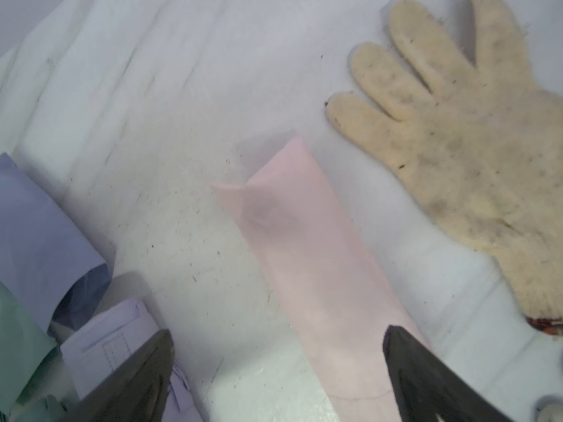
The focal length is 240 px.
Find a lilac sleeve and give the pixel.
=> (x=28, y=237)
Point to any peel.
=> not in view
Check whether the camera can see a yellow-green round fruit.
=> no
How far ahead of the fingertips is the red-cuffed glove seen at (x=474, y=164), measured along the gripper's pointing direction?
=> 0.083 meters
